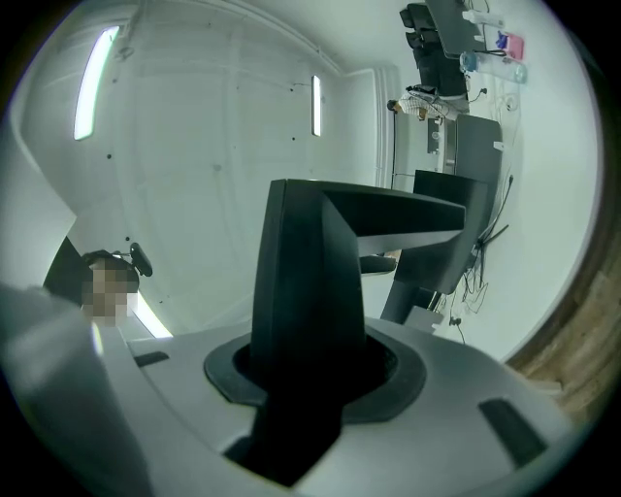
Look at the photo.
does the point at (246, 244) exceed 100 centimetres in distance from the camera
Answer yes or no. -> yes
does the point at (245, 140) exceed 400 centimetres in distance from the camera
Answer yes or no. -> no
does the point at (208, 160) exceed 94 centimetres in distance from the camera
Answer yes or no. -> yes
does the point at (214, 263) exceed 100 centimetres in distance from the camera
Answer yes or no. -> yes
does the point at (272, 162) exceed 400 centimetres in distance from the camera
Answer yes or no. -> no
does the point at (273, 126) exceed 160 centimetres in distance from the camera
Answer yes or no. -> yes
